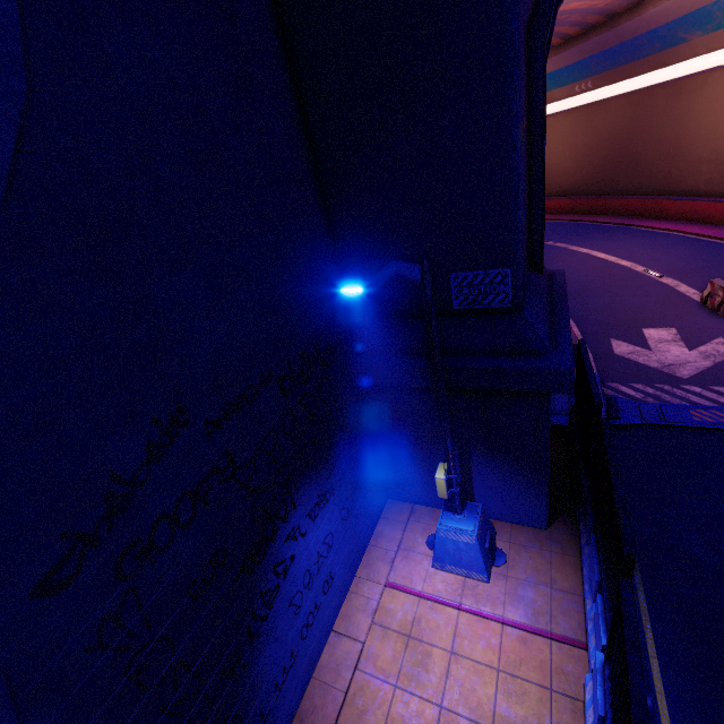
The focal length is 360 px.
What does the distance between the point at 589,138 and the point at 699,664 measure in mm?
33418

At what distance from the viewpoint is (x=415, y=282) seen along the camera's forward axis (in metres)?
3.95

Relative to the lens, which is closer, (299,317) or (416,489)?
(299,317)

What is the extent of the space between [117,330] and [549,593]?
745 cm

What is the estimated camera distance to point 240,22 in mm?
4344

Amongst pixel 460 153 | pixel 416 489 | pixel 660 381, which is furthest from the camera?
pixel 660 381

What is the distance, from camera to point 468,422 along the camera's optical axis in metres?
6.57

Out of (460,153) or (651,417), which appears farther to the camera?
(651,417)

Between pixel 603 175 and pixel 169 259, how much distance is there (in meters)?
34.1

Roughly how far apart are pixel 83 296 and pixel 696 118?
30.9m

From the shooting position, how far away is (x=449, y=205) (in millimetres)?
5266

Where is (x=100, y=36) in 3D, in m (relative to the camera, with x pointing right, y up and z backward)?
(-2.17, 2.69, -3.00)

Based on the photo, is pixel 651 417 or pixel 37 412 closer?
pixel 37 412

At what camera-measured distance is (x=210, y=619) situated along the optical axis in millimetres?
4086

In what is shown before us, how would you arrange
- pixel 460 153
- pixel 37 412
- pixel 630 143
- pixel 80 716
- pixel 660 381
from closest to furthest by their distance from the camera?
pixel 37 412, pixel 80 716, pixel 460 153, pixel 660 381, pixel 630 143

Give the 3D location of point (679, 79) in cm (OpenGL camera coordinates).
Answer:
(1841, 1637, -2100)

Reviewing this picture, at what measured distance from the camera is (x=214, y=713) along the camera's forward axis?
4145 mm

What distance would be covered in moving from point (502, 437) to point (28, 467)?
6.25 m

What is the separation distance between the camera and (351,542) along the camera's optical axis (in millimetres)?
7043

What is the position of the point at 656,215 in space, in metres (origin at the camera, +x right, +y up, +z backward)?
(19.59, 9.74, -24.06)

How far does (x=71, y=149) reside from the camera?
9.29 ft

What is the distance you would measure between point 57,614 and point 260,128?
5.41 m

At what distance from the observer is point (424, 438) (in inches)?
284
